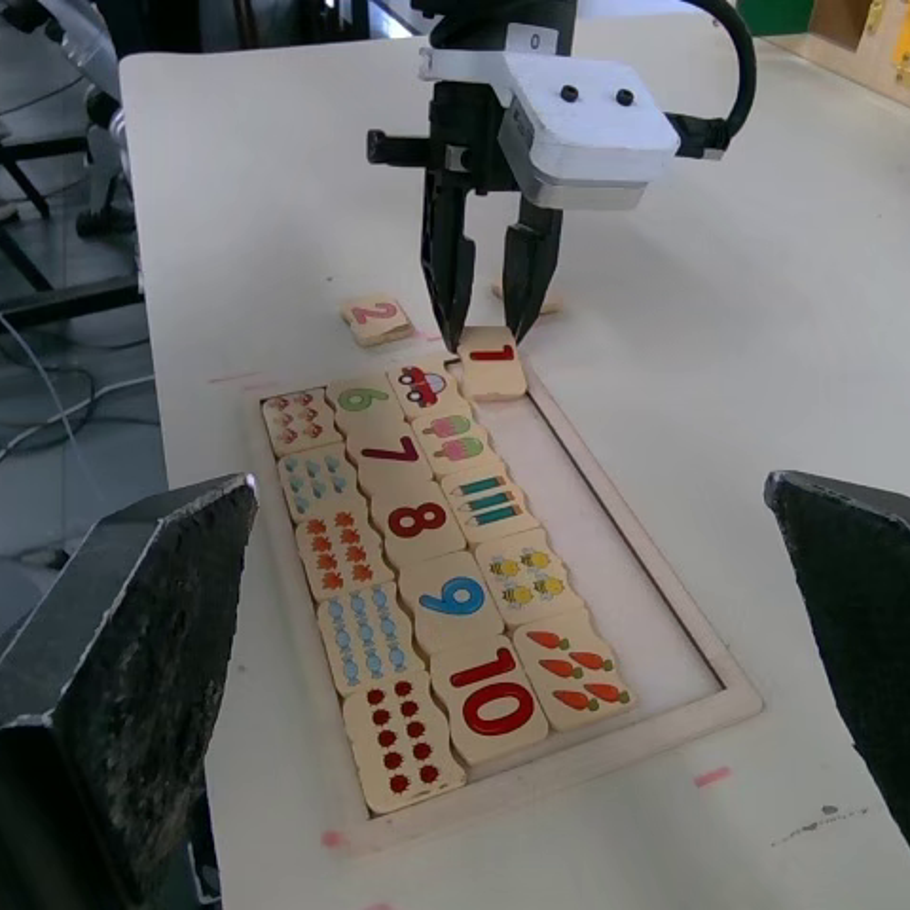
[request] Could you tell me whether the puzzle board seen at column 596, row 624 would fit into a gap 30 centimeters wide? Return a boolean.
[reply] true
